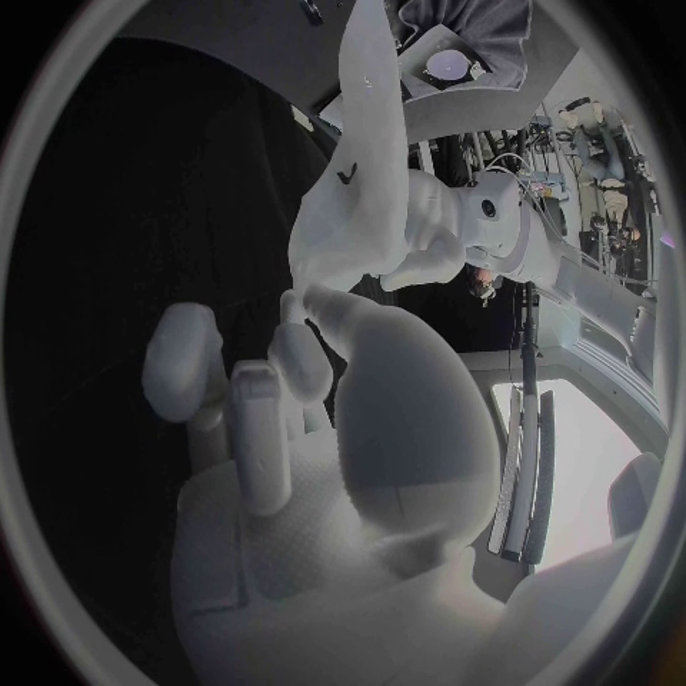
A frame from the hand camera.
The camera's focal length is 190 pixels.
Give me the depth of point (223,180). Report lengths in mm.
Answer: around 436 mm
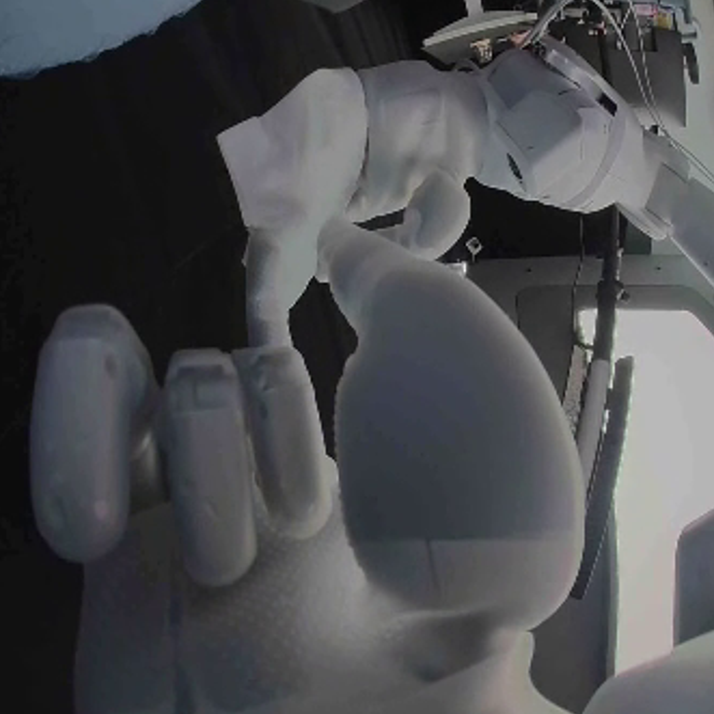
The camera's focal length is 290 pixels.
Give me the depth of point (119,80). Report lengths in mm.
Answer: around 328 mm
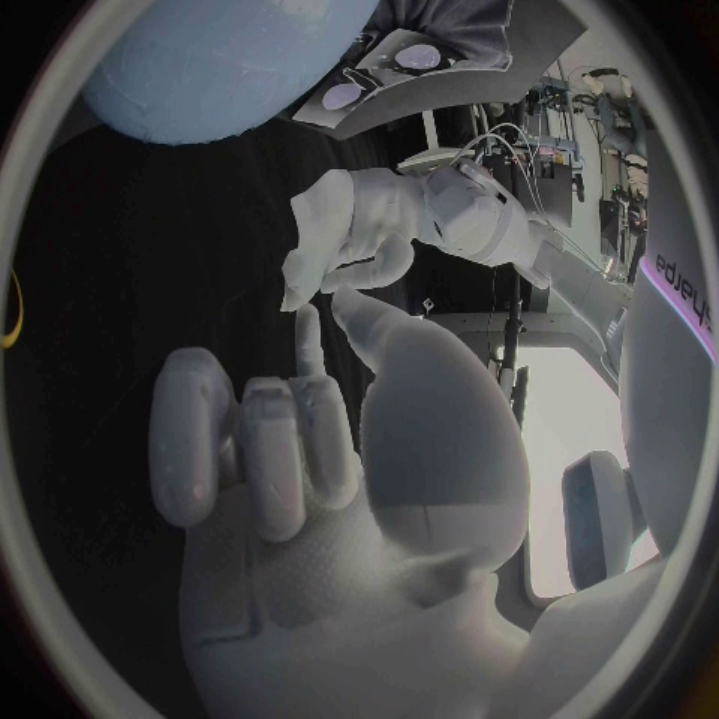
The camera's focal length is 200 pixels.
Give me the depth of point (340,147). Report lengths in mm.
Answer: around 1160 mm
